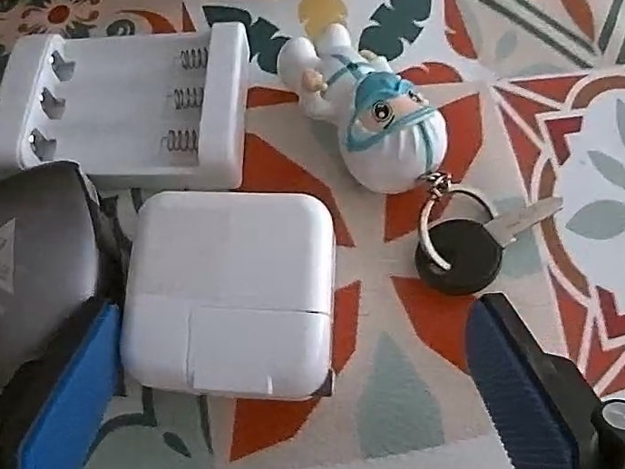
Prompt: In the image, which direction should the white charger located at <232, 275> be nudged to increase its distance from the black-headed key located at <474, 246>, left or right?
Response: Left

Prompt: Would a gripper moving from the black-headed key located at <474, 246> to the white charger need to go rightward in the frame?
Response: No

